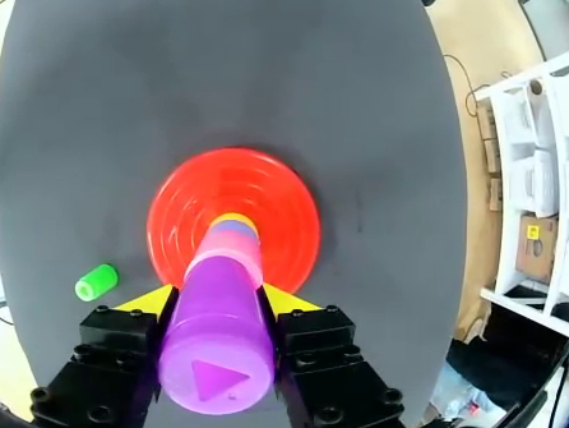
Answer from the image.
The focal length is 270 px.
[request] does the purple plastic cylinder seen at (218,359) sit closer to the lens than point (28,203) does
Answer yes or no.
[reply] yes
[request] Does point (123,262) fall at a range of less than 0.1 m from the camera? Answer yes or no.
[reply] no
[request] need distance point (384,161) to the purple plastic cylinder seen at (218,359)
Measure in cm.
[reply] approximately 27.3 cm
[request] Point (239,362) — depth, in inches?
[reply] approximately 2.8 in
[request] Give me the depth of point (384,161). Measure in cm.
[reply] approximately 28.7 cm
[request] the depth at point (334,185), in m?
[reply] approximately 0.280 m
